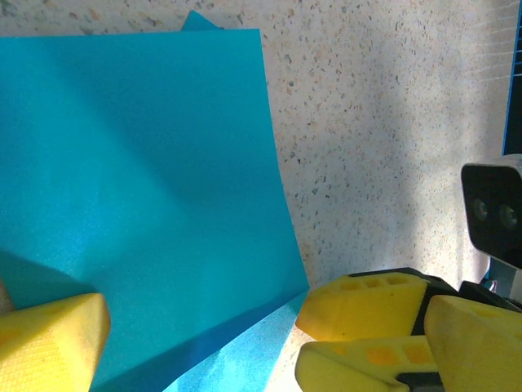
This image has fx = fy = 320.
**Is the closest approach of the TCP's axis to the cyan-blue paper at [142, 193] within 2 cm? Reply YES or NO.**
NO.

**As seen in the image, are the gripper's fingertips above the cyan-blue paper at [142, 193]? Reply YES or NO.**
NO.

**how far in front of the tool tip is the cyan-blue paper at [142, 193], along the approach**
About 2.0 cm, forward only.

